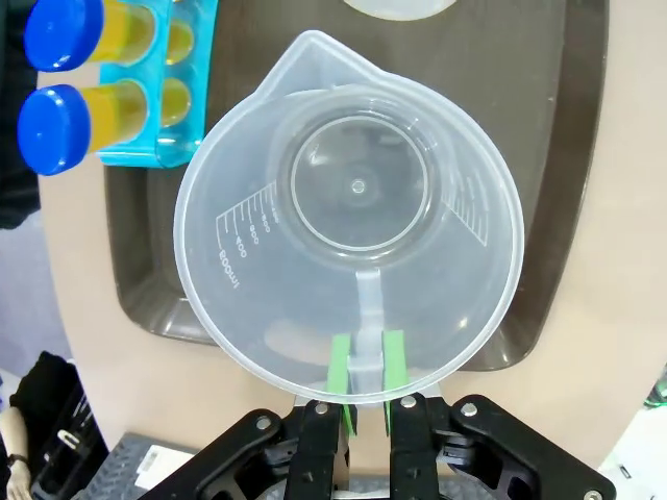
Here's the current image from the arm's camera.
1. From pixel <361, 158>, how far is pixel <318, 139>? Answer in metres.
0.025 metres
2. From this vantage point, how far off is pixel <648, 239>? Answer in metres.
0.229 metres
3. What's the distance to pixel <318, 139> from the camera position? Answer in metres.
0.192 metres
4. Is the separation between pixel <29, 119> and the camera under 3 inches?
no
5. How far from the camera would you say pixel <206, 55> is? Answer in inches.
7.2 inches
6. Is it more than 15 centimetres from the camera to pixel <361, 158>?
yes
